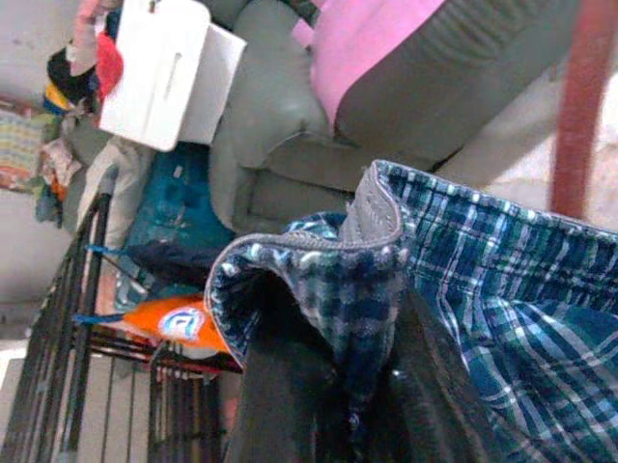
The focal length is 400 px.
the depth at the surface at x=128, y=189? Give it in cm. Roughly is fine. Just the number.

113

How far does the camera sit from the surface at x=209, y=87? Give it in cm. Roughly is fine. Just the number.

103

farther from camera: the surface at x=535, y=133 than the surface at x=155, y=172? Write 1 for yes and 0 for no.

0

What distance separates the surface at x=607, y=145 from the camera? Give it in cm. Roughly is fine. Just the number.

75

